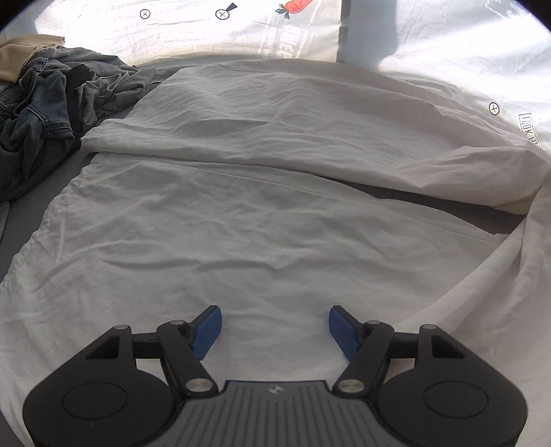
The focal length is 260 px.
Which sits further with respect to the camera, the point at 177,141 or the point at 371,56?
the point at 371,56

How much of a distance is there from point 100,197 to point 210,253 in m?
0.156

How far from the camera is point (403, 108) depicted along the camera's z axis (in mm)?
284

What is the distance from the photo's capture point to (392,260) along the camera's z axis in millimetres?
174

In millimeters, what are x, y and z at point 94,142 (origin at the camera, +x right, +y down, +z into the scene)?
(-244, -147, 260)

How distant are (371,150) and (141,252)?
247 mm

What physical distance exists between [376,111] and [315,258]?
0.251m

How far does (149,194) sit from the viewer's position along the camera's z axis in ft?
0.712

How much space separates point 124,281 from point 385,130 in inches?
13.06

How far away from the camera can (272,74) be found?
343mm

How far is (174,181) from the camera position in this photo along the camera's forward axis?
0.223 meters

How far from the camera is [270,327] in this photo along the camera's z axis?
153 mm

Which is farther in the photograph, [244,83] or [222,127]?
[244,83]

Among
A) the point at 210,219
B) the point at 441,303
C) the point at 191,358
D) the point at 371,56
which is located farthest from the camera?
the point at 371,56

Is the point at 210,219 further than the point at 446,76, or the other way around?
the point at 446,76

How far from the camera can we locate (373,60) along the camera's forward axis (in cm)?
33.3

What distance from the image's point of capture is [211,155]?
0.760ft

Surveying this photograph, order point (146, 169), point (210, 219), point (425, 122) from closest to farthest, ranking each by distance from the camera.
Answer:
point (210, 219) → point (146, 169) → point (425, 122)

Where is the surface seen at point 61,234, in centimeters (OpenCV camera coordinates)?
(-22.1, -1.8, 19.6)

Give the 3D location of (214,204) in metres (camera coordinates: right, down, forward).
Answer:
(-0.051, -0.040, 0.207)

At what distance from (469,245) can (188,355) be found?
22.4 centimetres

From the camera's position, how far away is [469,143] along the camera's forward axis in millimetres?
263

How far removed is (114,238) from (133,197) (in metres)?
0.049
